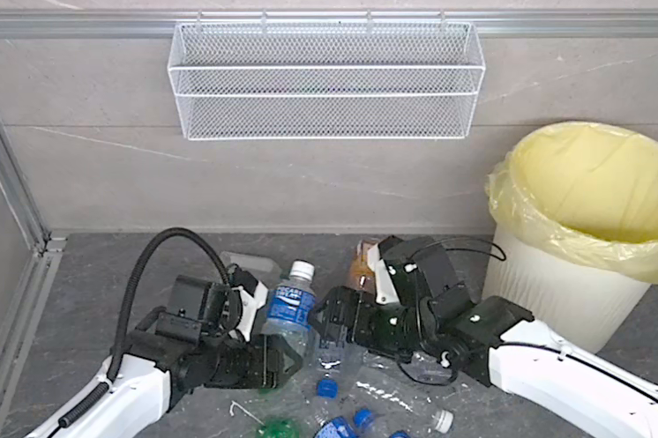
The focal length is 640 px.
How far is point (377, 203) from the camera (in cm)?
120.8
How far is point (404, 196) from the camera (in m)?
1.20
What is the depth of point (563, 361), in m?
0.56
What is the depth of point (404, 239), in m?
1.23
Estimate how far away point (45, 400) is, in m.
1.00
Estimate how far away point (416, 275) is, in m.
0.67
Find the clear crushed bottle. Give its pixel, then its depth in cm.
(400, 401), 94.7 cm
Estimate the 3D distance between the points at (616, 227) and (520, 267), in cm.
23.4
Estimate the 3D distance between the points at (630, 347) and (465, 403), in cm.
30.9
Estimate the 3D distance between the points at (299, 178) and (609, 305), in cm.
56.8
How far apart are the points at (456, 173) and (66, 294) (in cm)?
73.2
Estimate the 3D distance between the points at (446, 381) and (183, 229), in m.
0.34
